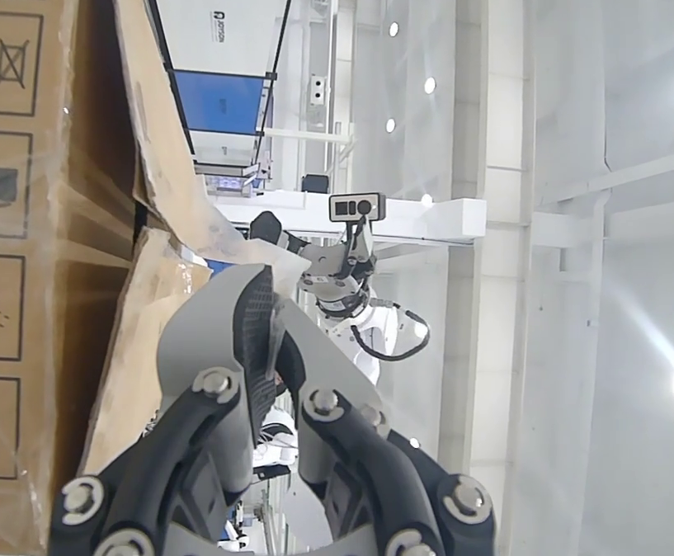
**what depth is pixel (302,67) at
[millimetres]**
6813mm

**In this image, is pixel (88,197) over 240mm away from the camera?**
No

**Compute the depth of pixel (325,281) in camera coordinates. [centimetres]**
43.8cm

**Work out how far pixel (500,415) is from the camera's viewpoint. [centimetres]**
587.9cm

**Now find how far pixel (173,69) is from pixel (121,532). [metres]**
4.628m

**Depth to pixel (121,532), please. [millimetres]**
57mm

